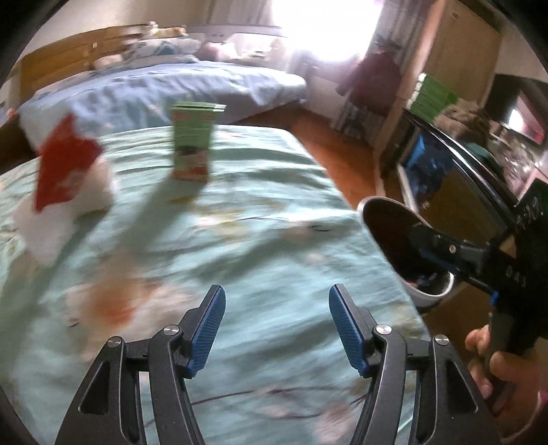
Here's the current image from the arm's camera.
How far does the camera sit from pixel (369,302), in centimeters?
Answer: 17.3 cm.
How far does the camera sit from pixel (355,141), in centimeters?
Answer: 206.5 cm.
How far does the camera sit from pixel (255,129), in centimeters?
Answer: 35.9 cm.
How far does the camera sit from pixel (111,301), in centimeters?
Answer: 11.6 cm.
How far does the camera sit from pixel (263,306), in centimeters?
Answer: 14.9 cm.
